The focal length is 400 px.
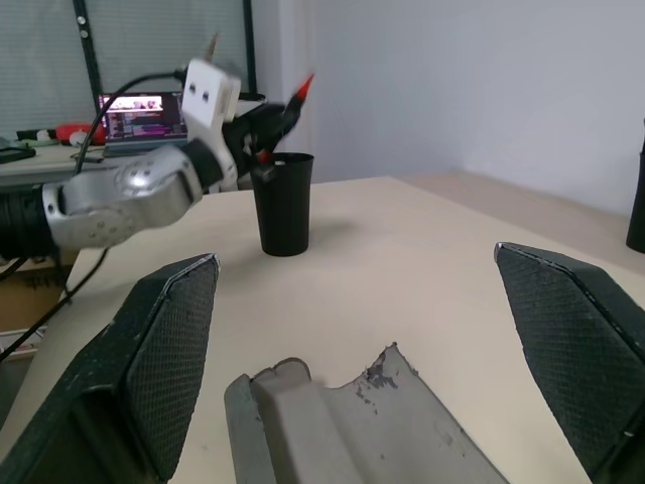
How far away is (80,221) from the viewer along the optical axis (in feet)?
1.118

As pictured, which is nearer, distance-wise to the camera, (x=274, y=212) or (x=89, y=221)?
(x=89, y=221)

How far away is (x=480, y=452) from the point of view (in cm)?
20.1

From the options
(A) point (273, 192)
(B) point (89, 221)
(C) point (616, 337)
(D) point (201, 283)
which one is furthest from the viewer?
(A) point (273, 192)

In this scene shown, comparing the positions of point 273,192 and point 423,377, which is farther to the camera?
point 273,192

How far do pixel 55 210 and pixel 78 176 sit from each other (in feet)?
0.117

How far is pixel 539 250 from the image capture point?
3.47 inches

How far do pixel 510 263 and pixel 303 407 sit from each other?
0.204 meters

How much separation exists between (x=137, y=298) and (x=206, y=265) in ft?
0.072

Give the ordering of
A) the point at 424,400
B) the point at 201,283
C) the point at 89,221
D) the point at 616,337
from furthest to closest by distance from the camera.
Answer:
the point at 89,221 > the point at 424,400 > the point at 201,283 > the point at 616,337

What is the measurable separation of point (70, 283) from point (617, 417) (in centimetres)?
48.9

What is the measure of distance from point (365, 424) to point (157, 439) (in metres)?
0.214

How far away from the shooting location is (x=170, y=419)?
0.228ft

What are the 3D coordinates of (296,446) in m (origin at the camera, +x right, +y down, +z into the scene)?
(-0.011, 0.119, 0.229)

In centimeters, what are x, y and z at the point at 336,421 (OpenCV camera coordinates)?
(1.2, 11.5, 25.3)

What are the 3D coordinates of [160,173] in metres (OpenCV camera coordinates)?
(-0.140, -0.060, 0.357)

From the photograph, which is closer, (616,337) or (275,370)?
(616,337)

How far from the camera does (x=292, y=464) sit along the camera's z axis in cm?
21.6

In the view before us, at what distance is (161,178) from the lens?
1.165 ft

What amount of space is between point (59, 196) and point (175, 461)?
0.347m

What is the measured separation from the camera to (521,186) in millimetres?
790

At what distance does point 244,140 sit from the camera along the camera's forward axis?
40.4cm

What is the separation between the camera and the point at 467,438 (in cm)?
20.9
